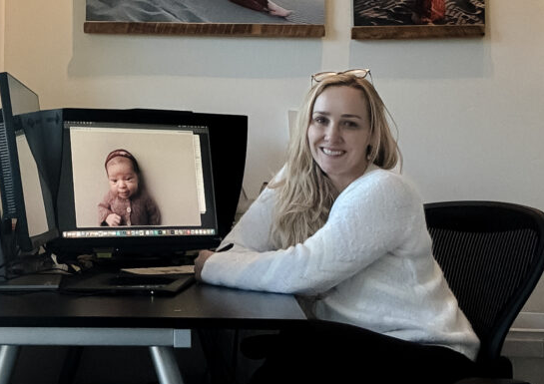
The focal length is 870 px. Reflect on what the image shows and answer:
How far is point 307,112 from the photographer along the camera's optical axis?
7.16 feet

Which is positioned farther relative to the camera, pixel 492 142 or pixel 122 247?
pixel 492 142

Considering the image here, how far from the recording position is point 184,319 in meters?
1.56

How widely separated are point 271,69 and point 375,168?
0.92 meters

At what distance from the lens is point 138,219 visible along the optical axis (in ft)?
7.55

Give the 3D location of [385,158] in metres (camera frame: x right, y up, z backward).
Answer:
(0.28, 0.09, -2.20)

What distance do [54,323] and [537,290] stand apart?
194cm

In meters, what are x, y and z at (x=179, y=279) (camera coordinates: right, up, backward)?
(-0.22, -0.20, -2.01)

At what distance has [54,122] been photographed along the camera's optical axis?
2.22m

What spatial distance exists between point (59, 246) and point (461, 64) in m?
1.53

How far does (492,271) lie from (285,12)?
1226mm

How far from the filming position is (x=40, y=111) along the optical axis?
2.29 m

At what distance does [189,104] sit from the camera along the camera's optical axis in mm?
2950

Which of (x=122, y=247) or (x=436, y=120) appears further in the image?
(x=436, y=120)

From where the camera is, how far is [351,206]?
1896 millimetres

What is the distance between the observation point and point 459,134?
298cm

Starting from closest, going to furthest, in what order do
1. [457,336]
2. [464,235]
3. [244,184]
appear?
[457,336], [464,235], [244,184]

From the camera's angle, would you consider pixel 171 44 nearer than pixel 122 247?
No

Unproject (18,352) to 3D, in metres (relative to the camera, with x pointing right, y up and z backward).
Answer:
(-0.49, -0.31, -1.66)

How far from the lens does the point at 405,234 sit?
6.29 feet

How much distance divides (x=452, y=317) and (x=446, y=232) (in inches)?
16.4

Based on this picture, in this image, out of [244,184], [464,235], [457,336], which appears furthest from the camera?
[244,184]

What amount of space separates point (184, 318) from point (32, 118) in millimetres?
867
